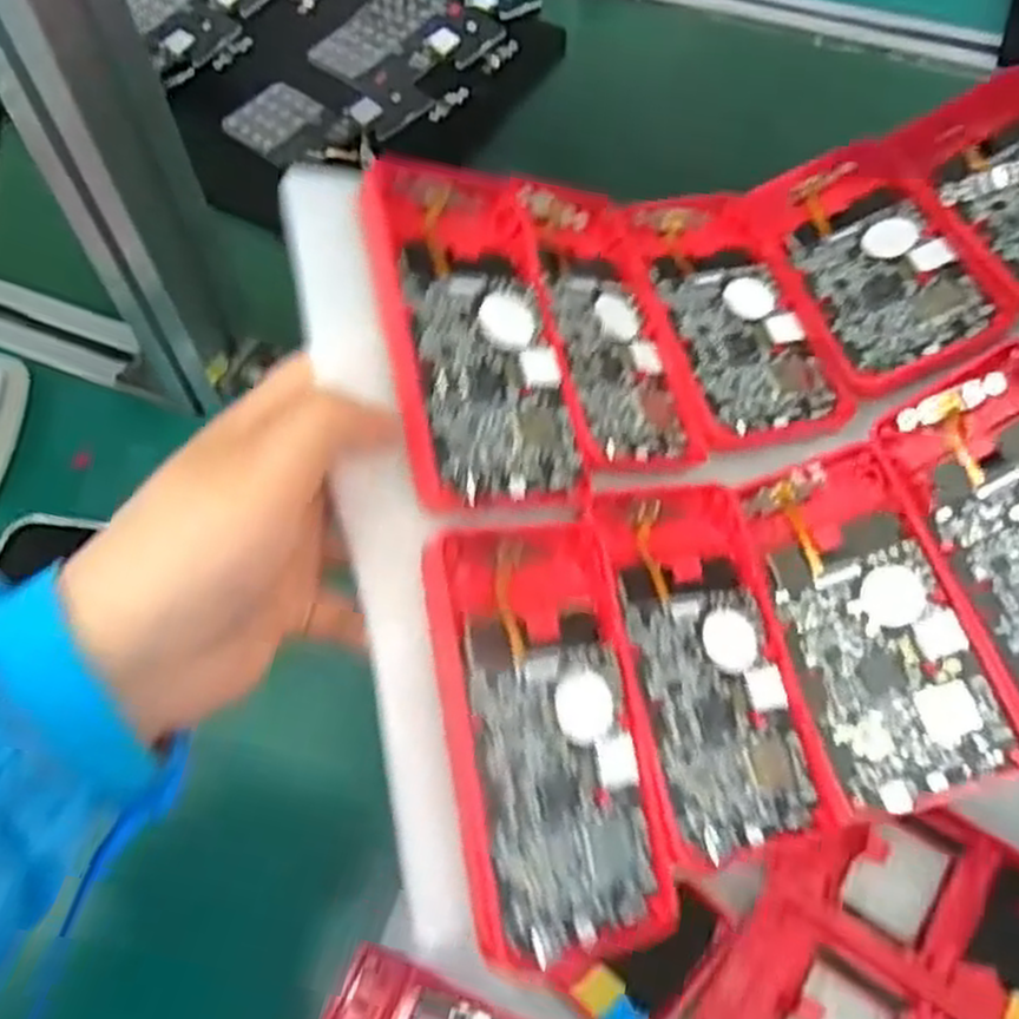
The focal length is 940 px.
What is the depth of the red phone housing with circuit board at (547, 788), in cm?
27.6
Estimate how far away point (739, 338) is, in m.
0.371
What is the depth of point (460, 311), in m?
0.311
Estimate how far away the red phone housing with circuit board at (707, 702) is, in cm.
30.9
